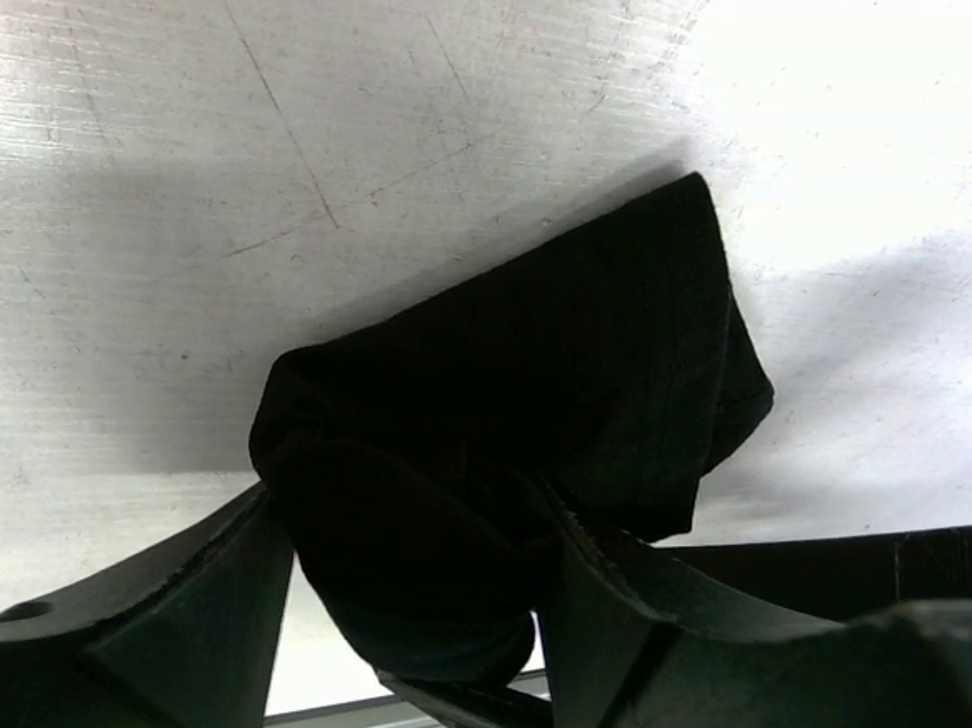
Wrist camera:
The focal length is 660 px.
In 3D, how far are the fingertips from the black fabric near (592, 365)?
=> Around 4.8 cm.
